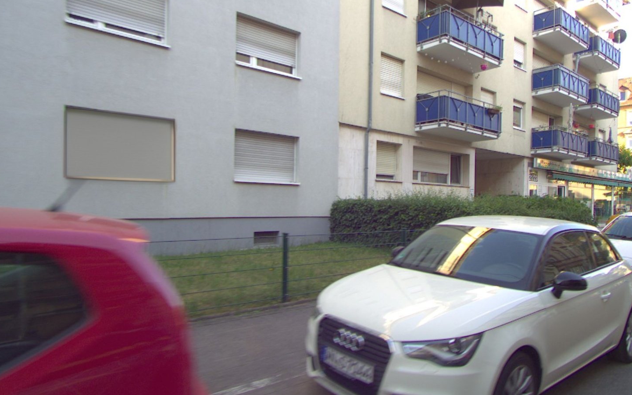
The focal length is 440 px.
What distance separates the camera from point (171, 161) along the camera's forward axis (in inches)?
390

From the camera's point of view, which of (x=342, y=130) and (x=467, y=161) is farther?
(x=467, y=161)

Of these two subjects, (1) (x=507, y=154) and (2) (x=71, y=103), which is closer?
(2) (x=71, y=103)

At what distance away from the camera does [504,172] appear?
21.6 m

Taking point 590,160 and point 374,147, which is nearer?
point 374,147

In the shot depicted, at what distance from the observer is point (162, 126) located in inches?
394

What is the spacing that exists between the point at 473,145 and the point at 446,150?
4.86ft

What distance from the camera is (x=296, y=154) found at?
482 inches

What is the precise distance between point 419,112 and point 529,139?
28.1ft

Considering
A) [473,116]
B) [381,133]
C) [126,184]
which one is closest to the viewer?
[126,184]

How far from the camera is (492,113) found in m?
16.2

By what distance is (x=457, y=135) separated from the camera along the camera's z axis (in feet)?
54.7

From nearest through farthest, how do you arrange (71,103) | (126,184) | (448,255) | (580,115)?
(448,255) < (71,103) < (126,184) < (580,115)

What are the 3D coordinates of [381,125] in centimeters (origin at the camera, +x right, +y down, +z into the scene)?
(217, -228, 1422)

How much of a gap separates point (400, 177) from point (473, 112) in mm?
3460

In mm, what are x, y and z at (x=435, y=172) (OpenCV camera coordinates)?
(4706, -968, 16995)

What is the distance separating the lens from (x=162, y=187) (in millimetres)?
9782

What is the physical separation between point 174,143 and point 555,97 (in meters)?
19.5

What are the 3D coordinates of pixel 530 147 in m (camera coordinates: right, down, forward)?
(10.28, -2.31, 20.62)

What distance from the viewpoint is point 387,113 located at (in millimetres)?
14358

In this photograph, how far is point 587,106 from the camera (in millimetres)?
23557

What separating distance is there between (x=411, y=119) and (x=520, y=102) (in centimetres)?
833

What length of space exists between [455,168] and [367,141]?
5.81 meters
